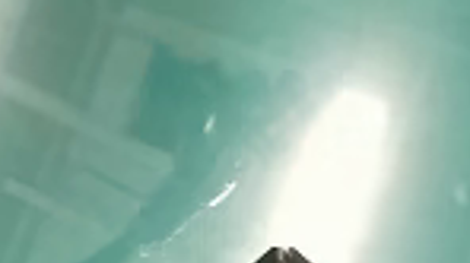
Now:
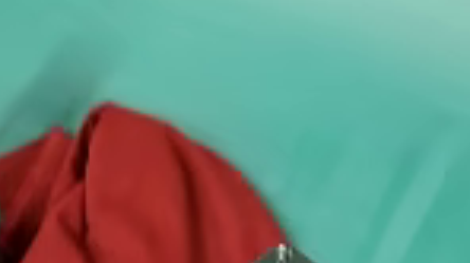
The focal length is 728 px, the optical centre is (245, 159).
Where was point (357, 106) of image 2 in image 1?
out of view
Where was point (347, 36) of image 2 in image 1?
out of view
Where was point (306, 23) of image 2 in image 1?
out of view
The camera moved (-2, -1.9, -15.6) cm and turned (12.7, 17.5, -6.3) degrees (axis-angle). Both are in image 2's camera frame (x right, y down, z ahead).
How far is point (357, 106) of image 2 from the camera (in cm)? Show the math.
Same point in image 1: out of view, so can't triangulate
Depth by eye ≈ 58.7 cm
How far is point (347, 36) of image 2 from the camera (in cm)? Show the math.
Same point in image 1: out of view, so can't triangulate
Depth by eye ≈ 60.8 cm
